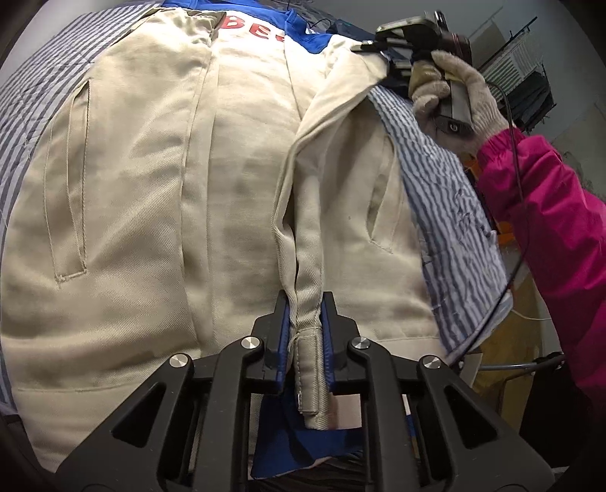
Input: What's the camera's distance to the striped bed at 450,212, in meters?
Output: 0.298 m
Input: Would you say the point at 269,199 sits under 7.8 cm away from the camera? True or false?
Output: false
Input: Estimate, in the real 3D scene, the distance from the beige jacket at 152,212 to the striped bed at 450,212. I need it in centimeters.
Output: 36.0 cm
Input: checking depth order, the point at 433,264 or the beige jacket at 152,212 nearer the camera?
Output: the beige jacket at 152,212
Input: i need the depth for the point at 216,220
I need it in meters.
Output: 0.133 m
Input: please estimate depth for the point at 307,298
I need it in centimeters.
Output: 12.2 cm
